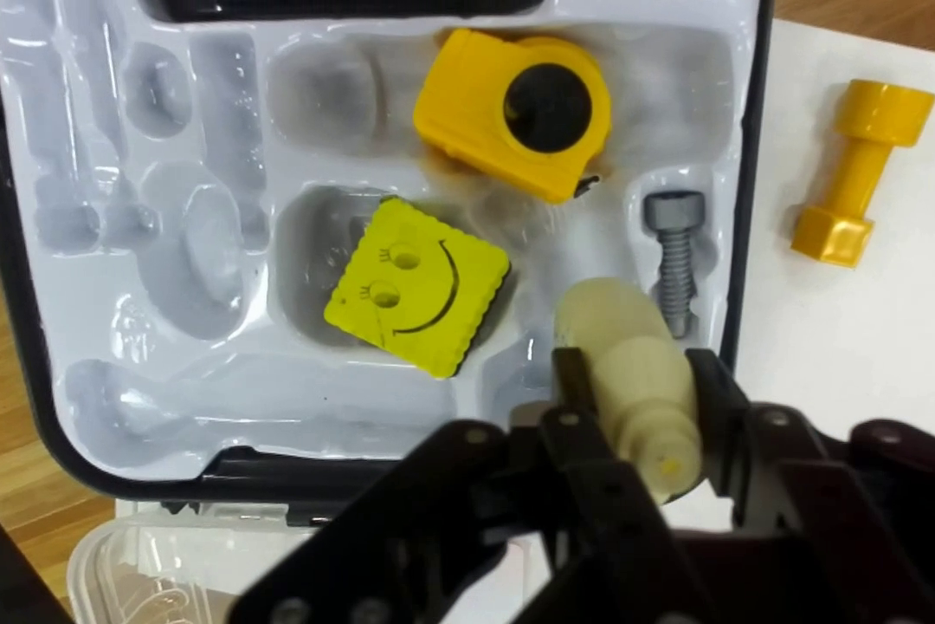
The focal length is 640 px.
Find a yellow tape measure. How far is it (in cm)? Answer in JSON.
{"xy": [466, 99], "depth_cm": 21.3}
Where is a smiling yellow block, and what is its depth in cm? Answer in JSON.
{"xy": [415, 290], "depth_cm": 21.9}
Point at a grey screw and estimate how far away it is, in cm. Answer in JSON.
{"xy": [675, 250], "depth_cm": 22.1}
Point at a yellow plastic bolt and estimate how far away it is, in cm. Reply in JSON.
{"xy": [861, 174], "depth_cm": 24.2}
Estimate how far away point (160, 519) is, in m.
0.28
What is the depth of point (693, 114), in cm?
23.1
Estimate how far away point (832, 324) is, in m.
0.28
